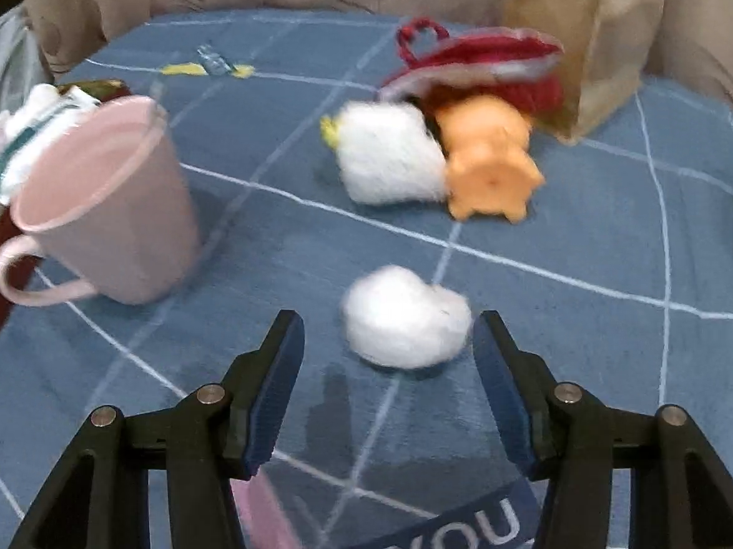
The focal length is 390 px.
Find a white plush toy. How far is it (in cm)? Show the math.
Pixel: (389, 157)
Endpoints: (335, 155), (440, 148)
Span in pixels = sqrt((440 - 335)^2 + (155 - 148)^2) = 105 px
True span ≈ 5.3 cm
Distance = focal length * true span / span in pixels = 390 * 5.3 / 105 = 19.7 cm
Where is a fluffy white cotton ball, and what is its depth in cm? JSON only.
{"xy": [405, 327], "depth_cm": 13.2}
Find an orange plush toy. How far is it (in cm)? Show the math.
Pixel: (489, 165)
Endpoints: (445, 165), (529, 154)
Span in pixels = sqrt((529 - 445)^2 + (165 - 154)^2) = 85 px
True span ≈ 4.2 cm
Distance = focal length * true span / span in pixels = 390 * 4.2 / 85 = 19.3 cm
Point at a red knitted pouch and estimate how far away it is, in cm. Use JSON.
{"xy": [484, 70], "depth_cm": 18.8}
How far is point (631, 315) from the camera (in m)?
0.162
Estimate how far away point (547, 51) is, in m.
0.179
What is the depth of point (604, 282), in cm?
17.6
